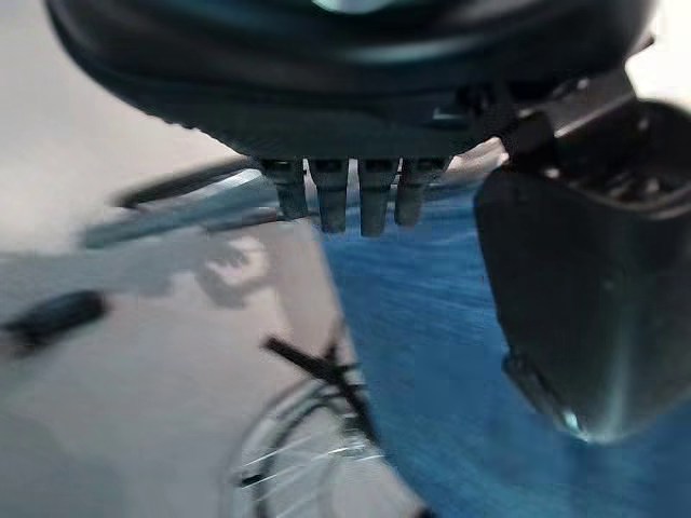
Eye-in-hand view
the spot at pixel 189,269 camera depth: 23.9 inches
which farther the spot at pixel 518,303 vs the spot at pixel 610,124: The spot at pixel 518,303
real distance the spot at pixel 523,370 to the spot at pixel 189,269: 24.8 inches
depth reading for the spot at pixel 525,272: 2.8 inches
